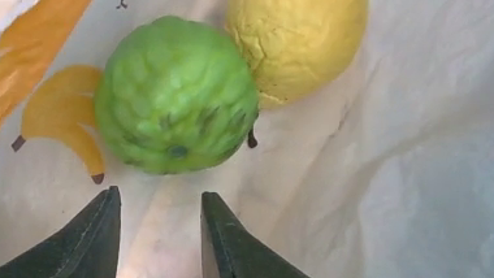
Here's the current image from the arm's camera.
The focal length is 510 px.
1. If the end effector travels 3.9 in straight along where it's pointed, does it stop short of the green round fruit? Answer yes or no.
No
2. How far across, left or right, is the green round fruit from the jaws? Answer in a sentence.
The sideways correction needed to align the end effector with the green round fruit is 0.5 in right.
